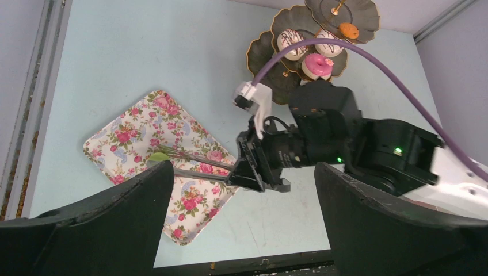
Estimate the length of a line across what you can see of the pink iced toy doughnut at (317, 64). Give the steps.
True span ≈ 6.7 cm
Opposite edges: (303, 60), (331, 73)
Span in pixels = √((331 - 303)² + (73 - 60)²) = 31 px
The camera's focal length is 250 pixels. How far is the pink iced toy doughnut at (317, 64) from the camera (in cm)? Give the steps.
Depth = focal length × true span / span in pixels = 250 × 6.7 / 31 = 54.0 cm
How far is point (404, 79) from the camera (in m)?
0.816
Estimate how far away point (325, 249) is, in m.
0.577
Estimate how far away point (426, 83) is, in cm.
85.0
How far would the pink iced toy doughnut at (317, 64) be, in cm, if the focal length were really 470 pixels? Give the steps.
Depth = focal length × true span / span in pixels = 470 × 6.7 / 31 = 101.6 cm
